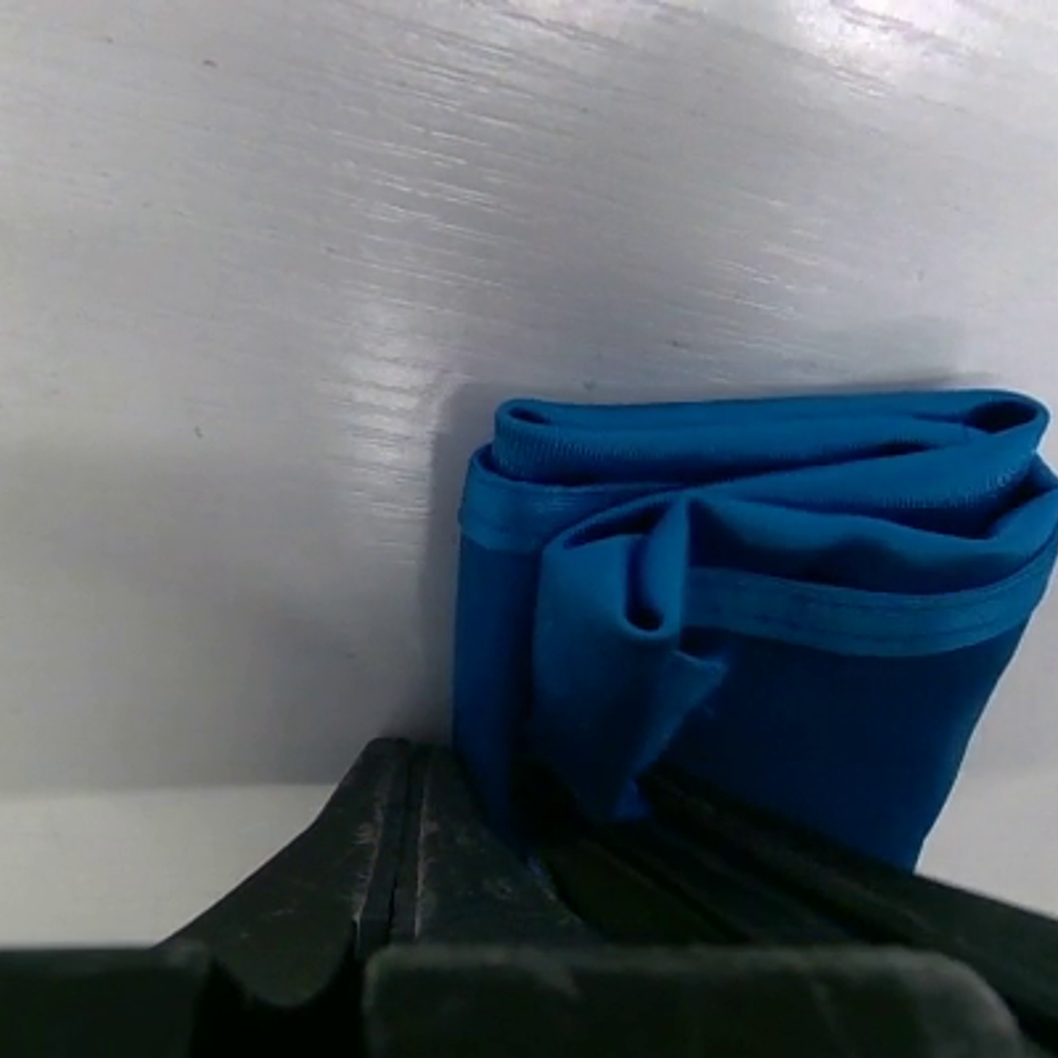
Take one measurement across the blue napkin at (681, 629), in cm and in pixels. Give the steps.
Actual span ≈ 7.2 cm
Edges: (456, 629), (1022, 629)
Span in pixels = 1022 - 456 = 566 px
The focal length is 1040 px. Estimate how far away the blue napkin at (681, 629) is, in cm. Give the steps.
Depth = focal length * actual span / span in pixels = 1040 * 7.2 / 566 = 13.2 cm
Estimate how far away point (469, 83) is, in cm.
9.9
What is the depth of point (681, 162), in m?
0.109
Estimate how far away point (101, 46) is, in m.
0.090
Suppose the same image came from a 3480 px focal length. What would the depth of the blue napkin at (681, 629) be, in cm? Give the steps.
Depth = focal length * actual span / span in pixels = 3480 * 7.2 / 566 = 44.3 cm
